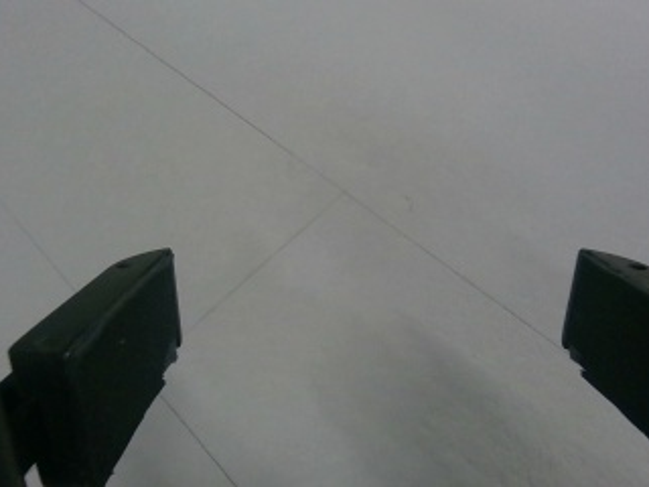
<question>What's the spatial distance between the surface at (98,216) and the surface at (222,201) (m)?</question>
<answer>0.047</answer>
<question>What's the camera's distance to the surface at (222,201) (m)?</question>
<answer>0.171</answer>
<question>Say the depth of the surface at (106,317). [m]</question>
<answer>0.065</answer>
